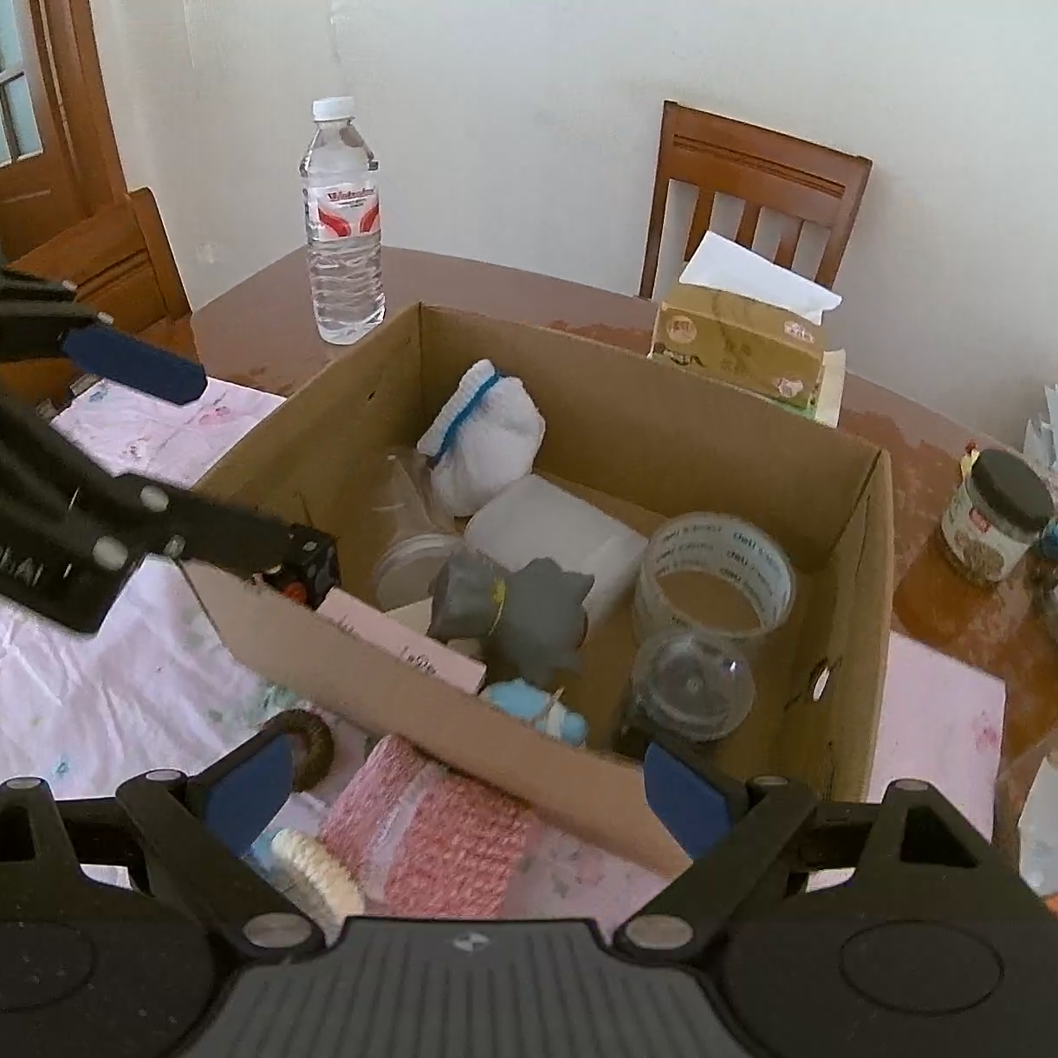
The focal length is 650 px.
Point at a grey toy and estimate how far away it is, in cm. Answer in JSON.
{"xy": [528, 615], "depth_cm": 28.1}
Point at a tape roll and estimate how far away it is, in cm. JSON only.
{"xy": [725, 549], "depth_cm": 34.2}
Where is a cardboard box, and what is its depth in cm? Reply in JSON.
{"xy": [735, 338], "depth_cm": 42.5}
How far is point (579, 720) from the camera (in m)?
0.27
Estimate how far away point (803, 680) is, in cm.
30.4
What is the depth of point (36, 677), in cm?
32.2
